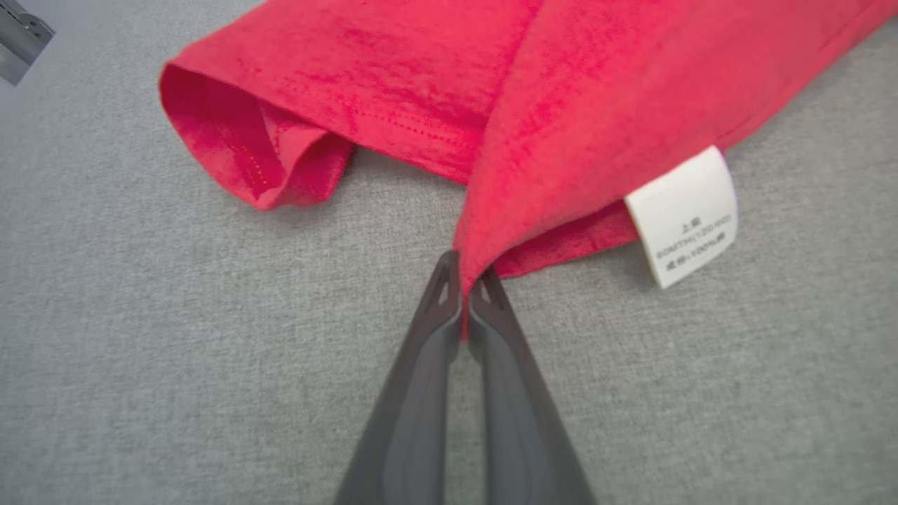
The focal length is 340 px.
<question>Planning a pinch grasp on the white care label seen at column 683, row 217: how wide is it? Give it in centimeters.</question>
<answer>2.9 cm.</answer>
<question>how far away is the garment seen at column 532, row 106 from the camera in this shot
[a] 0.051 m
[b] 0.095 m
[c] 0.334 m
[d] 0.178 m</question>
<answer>b</answer>
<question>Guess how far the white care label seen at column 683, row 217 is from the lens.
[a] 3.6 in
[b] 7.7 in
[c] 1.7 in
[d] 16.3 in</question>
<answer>a</answer>
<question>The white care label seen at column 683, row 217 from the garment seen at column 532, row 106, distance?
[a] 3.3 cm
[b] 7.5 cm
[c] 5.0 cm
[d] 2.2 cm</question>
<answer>c</answer>
